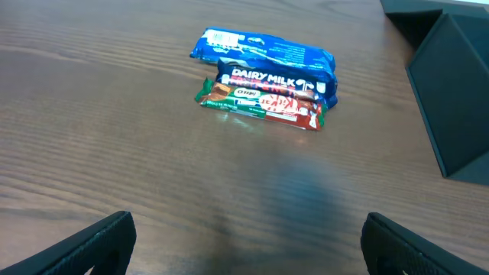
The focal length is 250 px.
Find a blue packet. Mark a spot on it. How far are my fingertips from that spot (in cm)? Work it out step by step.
Where the fingertips would meet: at (243, 225), depth ≈ 9.5 cm
Blue packet: at (260, 50), depth ≈ 28.9 cm
Ahead = object depth - fingertip depth = 28.9 - 9.5 = 19.4 cm
Right of the fingertips ≈ 1.8 cm
Down from the fingertips ≈ -13.5 cm
Total distance = sqrt(ahead^2 + right^2 + down^2) = sqrt(19.4^2 + 1.8^2 + (-13.5)^2) = 23.7 cm
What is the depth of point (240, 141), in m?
0.255
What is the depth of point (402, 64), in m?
0.352
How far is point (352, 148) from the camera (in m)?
0.257
